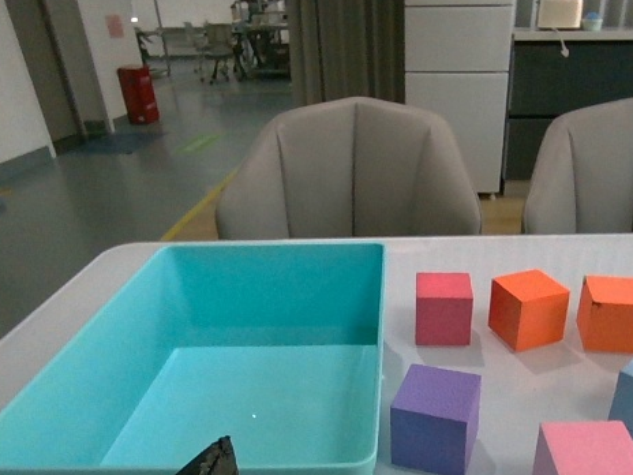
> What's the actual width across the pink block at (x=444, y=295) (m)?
0.057m
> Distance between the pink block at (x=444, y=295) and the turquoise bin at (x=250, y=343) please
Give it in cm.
21.5cm
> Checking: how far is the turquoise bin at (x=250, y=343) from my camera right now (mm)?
590mm
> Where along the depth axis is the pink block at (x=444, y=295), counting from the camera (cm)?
55.6cm
